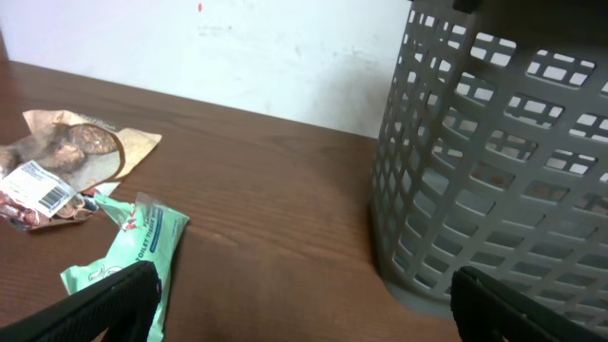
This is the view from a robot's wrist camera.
Is the spot at pixel (110, 164) or the spot at pixel (120, 105) the nearer one? Answer in JSON. -> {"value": "spot at pixel (110, 164)"}
Work out how far the spot at pixel (180, 120) is from the camera's viewpoint. Report lengths in centimeters. Answer in JSON. -> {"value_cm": 52.3}
i need the depth for the spot at pixel (286, 39)
Report lengths in centimeters. Answer in JSON. -> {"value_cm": 54.3}
What is the depth value of the spot at pixel (217, 324) (centimeters)? Answer in JSON. -> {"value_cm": 24.7}
So how far away from us is the spot at pixel (262, 30) in this picture (centimeters)? Answer in JSON. -> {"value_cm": 53.8}
For this image, determine the depth of the spot at pixel (27, 199). Report lengths in centimeters. Answer in JSON. -> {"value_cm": 28.0}
Distance, the spot at pixel (286, 39) to the spot at pixel (120, 105) (centimeters)? Answer in JSON. -> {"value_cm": 30.7}
Estimate, in the real 3D scene, the distance from the spot at pixel (110, 164) to the spot at pixel (262, 30). Report lengths in centimeters. Answer in JSON. -> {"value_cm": 33.2}
